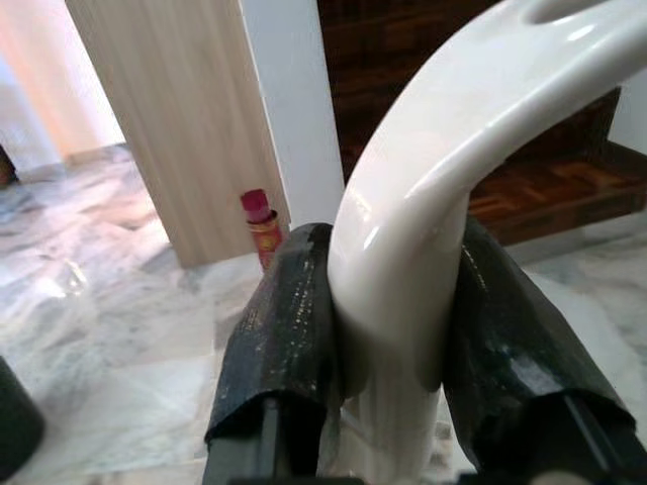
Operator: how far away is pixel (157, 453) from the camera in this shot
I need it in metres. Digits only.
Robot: 0.909
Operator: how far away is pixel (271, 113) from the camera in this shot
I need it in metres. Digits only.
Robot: 0.898
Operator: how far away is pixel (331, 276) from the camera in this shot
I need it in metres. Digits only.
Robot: 0.065
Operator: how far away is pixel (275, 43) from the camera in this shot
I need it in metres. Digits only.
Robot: 0.838
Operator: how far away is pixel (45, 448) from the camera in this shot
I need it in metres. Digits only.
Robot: 0.964
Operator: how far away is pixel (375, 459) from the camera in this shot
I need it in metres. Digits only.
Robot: 0.082
